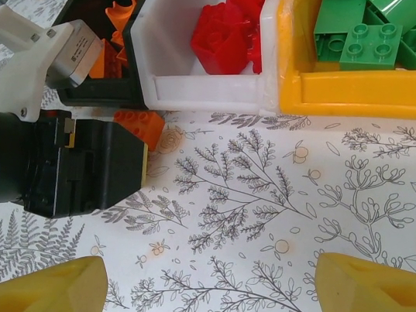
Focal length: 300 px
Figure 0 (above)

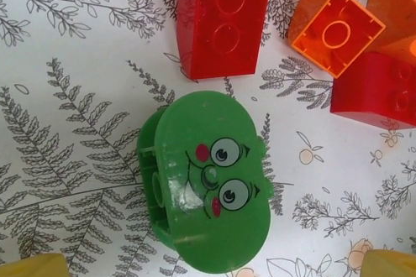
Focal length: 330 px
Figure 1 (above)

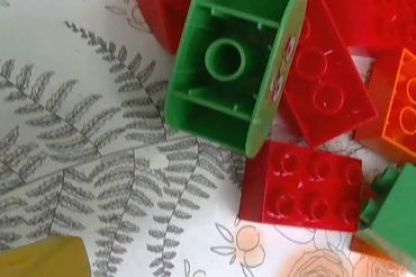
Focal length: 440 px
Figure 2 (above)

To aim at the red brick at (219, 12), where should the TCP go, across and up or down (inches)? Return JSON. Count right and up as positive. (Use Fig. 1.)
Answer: {"right_in": 0.1, "up_in": 2.5}
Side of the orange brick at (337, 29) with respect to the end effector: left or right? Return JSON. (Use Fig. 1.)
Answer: {"result": "right"}
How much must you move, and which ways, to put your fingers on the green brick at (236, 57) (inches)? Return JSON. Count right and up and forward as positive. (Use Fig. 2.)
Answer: {"right_in": -0.6, "up_in": 0.7, "forward_in": 2.7}
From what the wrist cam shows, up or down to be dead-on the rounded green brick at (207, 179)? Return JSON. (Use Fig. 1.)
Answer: {"result": "up"}
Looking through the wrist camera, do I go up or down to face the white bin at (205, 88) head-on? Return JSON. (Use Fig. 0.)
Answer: {"result": "up"}
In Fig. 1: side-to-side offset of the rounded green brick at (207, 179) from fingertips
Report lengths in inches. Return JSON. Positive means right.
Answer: {"right_in": -0.1}
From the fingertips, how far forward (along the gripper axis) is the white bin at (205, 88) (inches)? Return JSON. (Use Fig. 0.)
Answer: {"result_in": 6.5}
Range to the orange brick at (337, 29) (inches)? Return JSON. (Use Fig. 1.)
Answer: {"result_in": 6.1}
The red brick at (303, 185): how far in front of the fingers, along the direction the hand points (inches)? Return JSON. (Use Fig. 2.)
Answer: {"result_in": 2.8}
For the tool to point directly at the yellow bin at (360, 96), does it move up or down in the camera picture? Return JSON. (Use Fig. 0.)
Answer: {"result": "up"}
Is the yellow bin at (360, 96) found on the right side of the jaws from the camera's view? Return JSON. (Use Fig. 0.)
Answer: {"result": true}
